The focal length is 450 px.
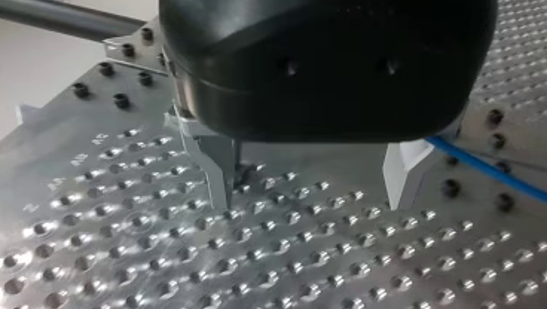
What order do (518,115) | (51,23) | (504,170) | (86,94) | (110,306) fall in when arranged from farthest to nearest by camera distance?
(51,23) → (518,115) → (86,94) → (504,170) → (110,306)

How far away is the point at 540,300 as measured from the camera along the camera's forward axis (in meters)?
0.212

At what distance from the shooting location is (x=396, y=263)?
0.722ft

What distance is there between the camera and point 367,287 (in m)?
0.208

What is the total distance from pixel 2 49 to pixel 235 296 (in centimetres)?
179.2

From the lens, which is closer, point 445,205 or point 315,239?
point 315,239

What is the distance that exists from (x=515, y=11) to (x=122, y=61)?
40.9 cm

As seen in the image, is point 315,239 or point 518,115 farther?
point 518,115

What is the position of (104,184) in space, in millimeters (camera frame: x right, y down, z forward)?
(-90, 16, 242)

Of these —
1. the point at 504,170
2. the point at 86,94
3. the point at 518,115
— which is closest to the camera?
the point at 504,170

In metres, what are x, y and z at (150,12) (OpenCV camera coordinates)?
(-0.464, -0.536, 1.738)

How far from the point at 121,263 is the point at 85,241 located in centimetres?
2.2

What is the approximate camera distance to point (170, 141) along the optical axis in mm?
274

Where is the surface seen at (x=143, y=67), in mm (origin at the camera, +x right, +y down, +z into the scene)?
(-95, -64, 335)

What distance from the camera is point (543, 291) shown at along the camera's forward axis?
8.50 inches

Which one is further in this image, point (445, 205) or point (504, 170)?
point (504, 170)

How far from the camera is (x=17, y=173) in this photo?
9.55 inches

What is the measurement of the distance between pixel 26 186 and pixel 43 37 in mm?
1738

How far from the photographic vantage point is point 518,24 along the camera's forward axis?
1.515ft

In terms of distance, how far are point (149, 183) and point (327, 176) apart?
0.331 feet

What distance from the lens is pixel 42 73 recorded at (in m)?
1.556

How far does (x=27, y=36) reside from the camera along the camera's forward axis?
68.31 inches

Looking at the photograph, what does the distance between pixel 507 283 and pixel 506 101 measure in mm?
176
